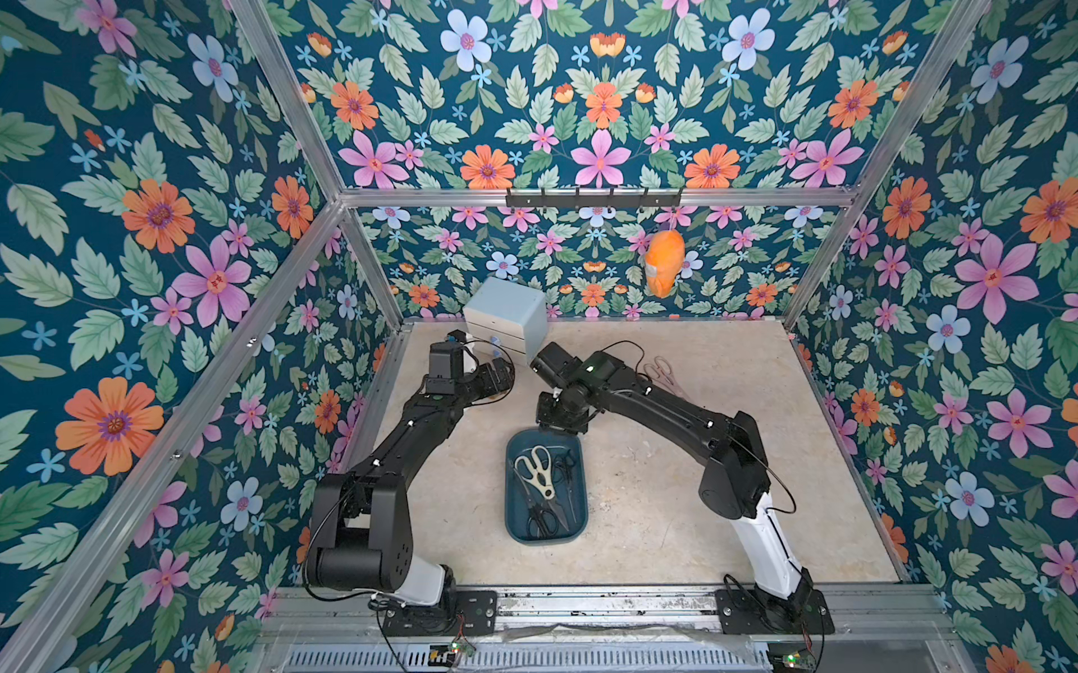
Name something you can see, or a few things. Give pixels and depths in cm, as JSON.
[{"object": "black scissors near pink", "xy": [567, 460], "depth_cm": 93.4}, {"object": "blue black handled scissors", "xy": [537, 523], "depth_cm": 84.6}, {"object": "orange hanging plush toy", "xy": [665, 263], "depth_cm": 98.8}]
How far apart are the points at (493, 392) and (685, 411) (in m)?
0.396
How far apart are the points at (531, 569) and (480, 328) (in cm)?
57.6
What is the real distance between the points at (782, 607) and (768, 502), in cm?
20.1
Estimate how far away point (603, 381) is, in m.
0.619
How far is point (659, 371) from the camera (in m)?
1.109
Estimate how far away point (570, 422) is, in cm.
74.2
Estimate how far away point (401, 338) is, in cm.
121.6
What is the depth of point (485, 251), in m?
1.089
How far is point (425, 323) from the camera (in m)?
1.234
